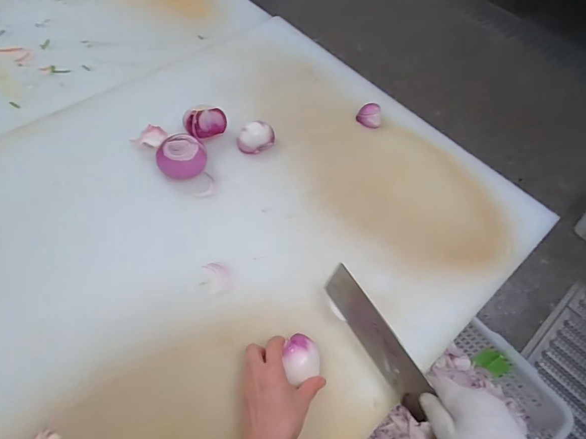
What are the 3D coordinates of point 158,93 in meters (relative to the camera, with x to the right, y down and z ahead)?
(-0.272, -0.256, 0.775)

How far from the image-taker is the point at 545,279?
138.8 centimetres

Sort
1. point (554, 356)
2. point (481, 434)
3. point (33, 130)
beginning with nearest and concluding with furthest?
1. point (481, 434)
2. point (33, 130)
3. point (554, 356)

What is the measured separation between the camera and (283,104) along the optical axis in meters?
0.769

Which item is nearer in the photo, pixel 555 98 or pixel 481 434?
pixel 481 434

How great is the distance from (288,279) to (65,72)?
0.670 m

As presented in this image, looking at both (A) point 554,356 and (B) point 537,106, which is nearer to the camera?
(A) point 554,356

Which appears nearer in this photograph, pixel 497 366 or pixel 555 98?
pixel 497 366

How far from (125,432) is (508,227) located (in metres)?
0.643

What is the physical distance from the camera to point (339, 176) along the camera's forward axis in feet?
2.311

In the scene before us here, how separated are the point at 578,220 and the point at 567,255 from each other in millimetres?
199

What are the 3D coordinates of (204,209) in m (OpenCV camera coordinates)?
(-0.150, -0.018, 0.645)

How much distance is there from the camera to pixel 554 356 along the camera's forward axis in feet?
4.186

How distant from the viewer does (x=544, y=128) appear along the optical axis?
160.0 cm

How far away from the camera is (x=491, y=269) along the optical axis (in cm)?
59.4

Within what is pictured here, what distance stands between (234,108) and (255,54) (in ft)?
0.531

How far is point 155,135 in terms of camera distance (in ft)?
2.329

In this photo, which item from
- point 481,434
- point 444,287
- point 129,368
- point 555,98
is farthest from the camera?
point 555,98

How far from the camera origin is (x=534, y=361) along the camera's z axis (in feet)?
4.199

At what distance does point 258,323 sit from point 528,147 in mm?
1593

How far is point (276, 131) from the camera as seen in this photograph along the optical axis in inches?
28.91

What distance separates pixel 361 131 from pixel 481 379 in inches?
27.14

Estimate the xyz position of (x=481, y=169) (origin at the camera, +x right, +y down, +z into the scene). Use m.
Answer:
(0.353, -0.093, 0.687)
